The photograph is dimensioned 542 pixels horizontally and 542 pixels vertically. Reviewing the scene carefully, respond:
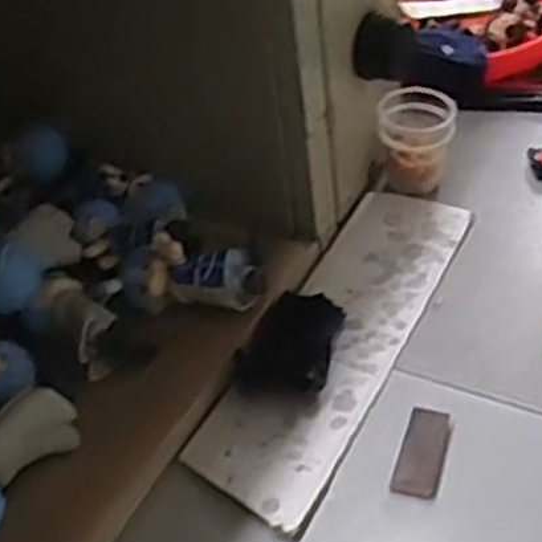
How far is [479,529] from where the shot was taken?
12.42 inches

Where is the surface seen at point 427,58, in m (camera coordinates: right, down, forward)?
(0.086, -0.117, 0.490)

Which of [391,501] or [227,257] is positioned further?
[227,257]

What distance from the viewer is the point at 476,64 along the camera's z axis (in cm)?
49.3

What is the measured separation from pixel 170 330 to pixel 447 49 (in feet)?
0.76

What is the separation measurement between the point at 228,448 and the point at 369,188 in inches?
6.87

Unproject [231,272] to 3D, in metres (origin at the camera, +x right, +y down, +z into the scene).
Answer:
(-0.016, 0.000, 0.380)

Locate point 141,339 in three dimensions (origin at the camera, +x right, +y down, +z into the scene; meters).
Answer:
(-0.052, 0.027, 0.376)

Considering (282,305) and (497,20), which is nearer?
(282,305)

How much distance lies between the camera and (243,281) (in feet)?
1.25

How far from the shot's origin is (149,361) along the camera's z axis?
0.37m

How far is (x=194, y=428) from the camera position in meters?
0.35

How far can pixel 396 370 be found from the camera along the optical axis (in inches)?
14.70

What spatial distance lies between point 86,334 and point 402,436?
12.6cm

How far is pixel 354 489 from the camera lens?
334 mm

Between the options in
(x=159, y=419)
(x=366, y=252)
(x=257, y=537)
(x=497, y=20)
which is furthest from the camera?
(x=497, y=20)

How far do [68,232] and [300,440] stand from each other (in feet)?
0.45

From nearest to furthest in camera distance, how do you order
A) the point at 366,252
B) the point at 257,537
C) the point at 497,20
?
the point at 257,537 → the point at 366,252 → the point at 497,20

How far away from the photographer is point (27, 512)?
336mm

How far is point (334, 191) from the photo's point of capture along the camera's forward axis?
42.0cm

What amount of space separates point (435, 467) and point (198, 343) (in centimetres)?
10.7

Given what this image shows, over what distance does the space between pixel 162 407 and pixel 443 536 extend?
0.12 metres

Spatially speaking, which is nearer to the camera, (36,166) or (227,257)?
(227,257)
